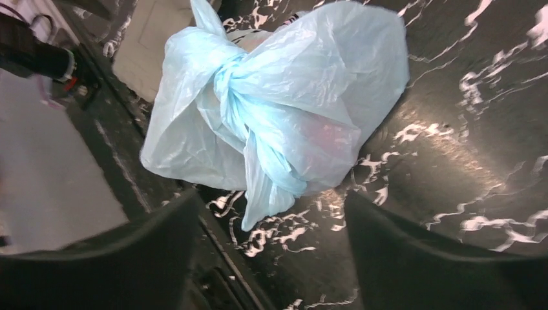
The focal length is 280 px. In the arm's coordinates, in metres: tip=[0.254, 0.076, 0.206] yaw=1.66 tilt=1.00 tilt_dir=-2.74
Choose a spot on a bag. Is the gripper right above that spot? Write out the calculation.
Bag: at (269, 114)
Going straight down, the gripper lands at: (321, 186)
Gap right in the picture ≈ -0.027 m
Gap up in the picture ≈ 0.056 m
Picture right, in the arm's axes = (cos(yaw), sin(yaw)) = (cos(1.66), sin(1.66)) = (-0.089, 0.996)
Picture up, in the arm's axes = (-sin(yaw), cos(yaw)) = (-0.996, -0.089)
Move = gap right · picture right + gap up · picture up = -0.027 · (-0.089, 0.996) + 0.056 · (-0.996, -0.089) = (-0.053, -0.032) m
New position = tip + move = (0.254, 0.076) + (-0.053, -0.032) = (0.201, 0.044) m
Length of the move = √((-0.053)² + (-0.032)²) = 0.062 m
Lined up (within 0.02 m)? 0.062 ≥ 0.02, so no
